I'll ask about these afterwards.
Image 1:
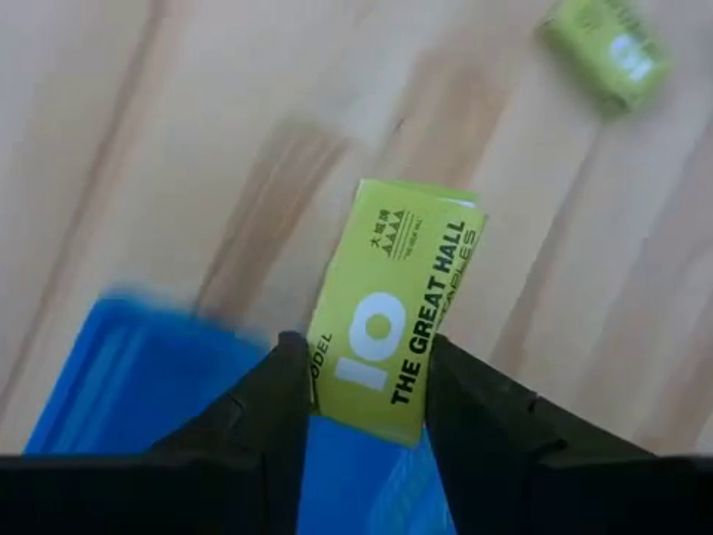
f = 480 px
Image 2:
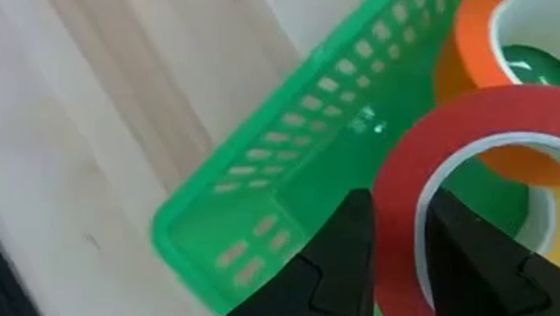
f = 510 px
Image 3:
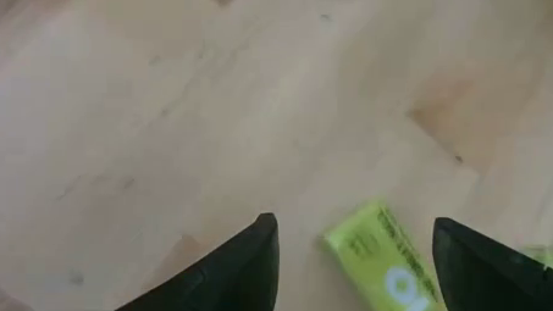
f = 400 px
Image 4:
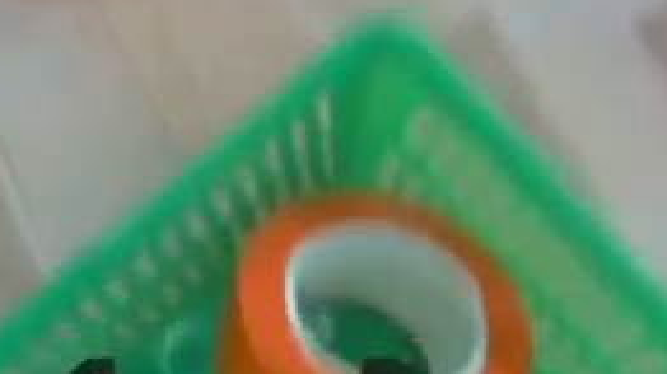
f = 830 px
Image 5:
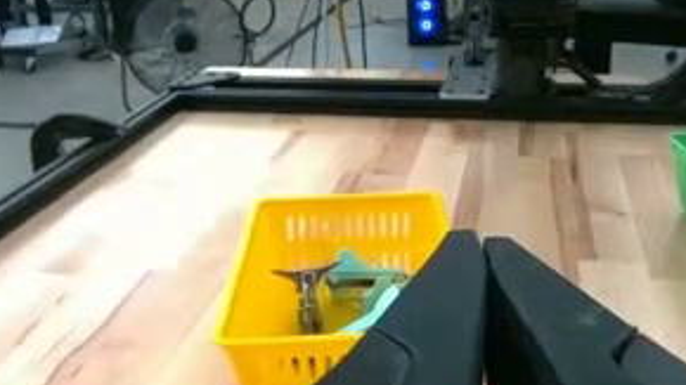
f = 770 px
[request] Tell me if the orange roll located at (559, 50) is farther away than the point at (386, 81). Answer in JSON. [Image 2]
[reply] {"estimate": false}
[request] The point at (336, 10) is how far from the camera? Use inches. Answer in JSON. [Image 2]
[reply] {"estimate_in": 7.2}
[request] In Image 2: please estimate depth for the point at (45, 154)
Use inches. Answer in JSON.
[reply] {"estimate_in": 8.5}
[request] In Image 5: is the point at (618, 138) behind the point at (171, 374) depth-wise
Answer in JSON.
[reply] {"estimate": true}
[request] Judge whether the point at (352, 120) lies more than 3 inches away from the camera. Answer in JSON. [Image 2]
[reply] {"estimate": true}
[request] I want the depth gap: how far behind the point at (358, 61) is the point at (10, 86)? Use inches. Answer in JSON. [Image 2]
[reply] {"estimate_in": 2.8}
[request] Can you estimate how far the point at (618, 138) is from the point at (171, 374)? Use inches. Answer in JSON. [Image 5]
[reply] {"estimate_in": 18.6}
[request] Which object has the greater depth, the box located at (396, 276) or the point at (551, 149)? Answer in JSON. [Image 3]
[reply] {"estimate": "point at (551, 149)"}
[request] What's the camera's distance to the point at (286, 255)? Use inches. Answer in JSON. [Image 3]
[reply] {"estimate_in": 6.4}
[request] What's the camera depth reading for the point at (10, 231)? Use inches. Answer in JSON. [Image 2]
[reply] {"estimate_in": 8.8}
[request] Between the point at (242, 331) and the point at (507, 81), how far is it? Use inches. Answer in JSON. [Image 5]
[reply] {"estimate_in": 18.3}
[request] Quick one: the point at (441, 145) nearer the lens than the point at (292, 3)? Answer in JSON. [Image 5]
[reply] {"estimate": true}
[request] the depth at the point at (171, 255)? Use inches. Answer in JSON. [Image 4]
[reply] {"estimate_in": 6.8}
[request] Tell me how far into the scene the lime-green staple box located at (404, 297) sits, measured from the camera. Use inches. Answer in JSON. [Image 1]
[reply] {"estimate_in": 4.0}
